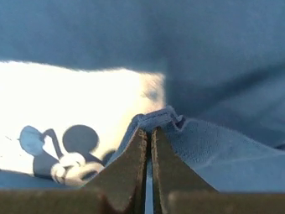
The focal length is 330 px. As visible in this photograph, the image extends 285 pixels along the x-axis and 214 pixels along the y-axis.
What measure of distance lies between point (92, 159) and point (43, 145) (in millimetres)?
38

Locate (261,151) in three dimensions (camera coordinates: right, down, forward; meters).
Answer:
(0.080, 0.030, 0.219)

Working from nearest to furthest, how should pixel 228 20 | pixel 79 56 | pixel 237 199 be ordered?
pixel 237 199
pixel 228 20
pixel 79 56

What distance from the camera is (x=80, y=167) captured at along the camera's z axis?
0.251 m

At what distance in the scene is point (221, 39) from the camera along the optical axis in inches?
7.99

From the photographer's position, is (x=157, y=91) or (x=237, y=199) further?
(x=157, y=91)

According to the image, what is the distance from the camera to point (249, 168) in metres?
0.231

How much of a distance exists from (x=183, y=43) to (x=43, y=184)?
0.151 m

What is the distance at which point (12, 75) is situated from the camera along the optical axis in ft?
0.754

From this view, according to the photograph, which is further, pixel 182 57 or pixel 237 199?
pixel 182 57

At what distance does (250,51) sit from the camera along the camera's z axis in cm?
20.3

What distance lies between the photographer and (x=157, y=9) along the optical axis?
0.201m

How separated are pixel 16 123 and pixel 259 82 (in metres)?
0.173

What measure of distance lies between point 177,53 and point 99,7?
0.187ft

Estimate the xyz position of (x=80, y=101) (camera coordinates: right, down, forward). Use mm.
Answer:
(-43, -4, 231)

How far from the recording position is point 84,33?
0.213 meters

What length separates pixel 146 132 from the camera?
14.0cm

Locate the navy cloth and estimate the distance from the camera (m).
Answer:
(174, 123), 0.158 m
